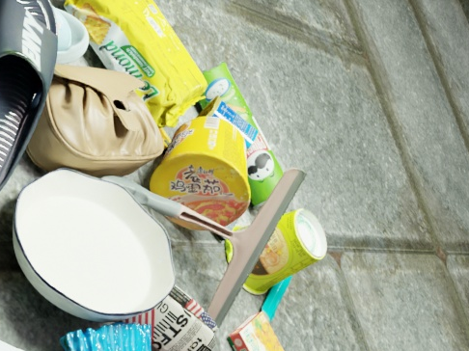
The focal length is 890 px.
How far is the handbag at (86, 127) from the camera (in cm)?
112.4
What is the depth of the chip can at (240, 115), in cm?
142.2
